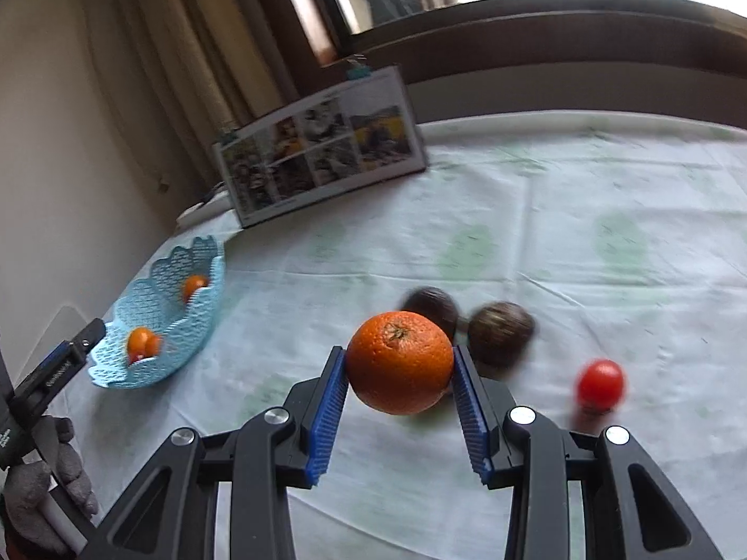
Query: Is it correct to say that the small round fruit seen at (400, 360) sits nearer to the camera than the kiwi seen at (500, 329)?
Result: yes
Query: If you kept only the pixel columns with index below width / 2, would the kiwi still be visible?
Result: no
